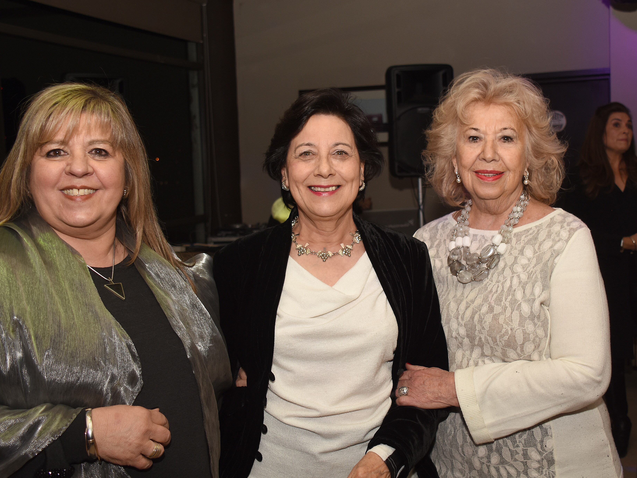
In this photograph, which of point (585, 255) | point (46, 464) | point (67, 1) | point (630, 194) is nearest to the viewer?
point (46, 464)

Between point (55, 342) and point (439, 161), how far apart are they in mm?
1362

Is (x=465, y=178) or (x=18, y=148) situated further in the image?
(x=465, y=178)

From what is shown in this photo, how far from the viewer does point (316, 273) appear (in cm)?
171

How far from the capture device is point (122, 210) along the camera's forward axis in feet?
5.36

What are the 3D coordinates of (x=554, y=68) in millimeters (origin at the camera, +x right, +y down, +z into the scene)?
(2605, -1883, 5863)

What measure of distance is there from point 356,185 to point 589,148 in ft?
8.55

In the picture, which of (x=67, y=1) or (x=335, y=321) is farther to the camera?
(x=67, y=1)

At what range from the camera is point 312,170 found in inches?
65.6

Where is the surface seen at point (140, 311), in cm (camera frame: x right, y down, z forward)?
(-49, 20, 148)

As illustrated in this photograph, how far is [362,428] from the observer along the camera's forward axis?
157cm

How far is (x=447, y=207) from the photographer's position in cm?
530

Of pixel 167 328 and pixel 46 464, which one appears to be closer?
pixel 46 464

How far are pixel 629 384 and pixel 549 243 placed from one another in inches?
153

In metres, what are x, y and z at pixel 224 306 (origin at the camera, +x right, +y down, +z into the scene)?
(-0.31, 0.22, 1.77)

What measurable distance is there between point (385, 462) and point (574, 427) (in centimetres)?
58

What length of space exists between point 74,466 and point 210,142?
5446 mm

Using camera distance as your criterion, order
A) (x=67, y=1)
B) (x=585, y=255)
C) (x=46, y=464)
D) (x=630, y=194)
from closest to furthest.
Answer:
(x=46, y=464) < (x=585, y=255) < (x=630, y=194) < (x=67, y=1)

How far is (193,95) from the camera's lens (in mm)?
6342

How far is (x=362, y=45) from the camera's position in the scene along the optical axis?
641cm

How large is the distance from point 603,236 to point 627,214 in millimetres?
315

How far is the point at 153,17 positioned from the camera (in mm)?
5563

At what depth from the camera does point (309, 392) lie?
1572 mm
